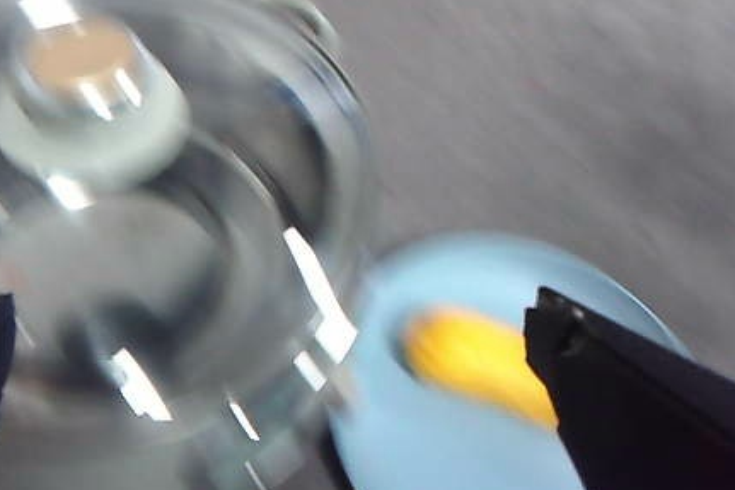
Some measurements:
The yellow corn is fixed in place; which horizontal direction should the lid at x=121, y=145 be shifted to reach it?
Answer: right
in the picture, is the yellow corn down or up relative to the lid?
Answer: down
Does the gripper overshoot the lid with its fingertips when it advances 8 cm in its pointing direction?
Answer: no
